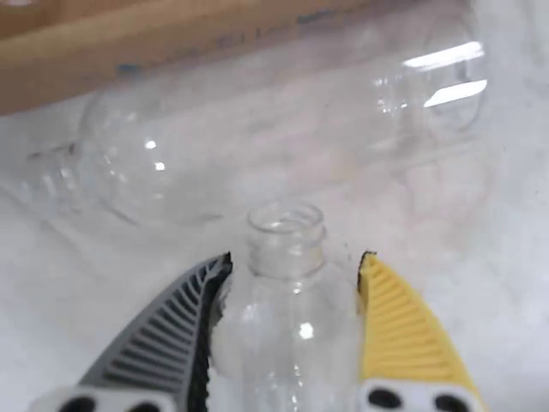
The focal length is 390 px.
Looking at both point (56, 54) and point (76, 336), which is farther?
point (76, 336)

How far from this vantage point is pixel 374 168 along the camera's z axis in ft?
0.452

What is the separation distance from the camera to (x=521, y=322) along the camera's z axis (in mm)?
149

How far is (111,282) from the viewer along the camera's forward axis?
14.2 centimetres

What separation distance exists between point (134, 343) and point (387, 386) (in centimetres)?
6.9

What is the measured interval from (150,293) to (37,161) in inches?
2.37

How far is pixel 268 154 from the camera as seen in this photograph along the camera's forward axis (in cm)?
13.6

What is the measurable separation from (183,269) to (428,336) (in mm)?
85

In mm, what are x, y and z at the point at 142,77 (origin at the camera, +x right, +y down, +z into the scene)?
(-44, -43, 129)

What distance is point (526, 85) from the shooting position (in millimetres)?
135

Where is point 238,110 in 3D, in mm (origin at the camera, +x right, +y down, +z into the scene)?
(-13, -33, 132)

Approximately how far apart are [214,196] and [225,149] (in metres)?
0.017

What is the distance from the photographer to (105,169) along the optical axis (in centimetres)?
13.4

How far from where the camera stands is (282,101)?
13.2 centimetres

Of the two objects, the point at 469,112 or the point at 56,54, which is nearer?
the point at 56,54

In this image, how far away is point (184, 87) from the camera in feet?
0.426

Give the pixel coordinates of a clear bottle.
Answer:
(287, 318)

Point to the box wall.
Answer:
(129, 51)
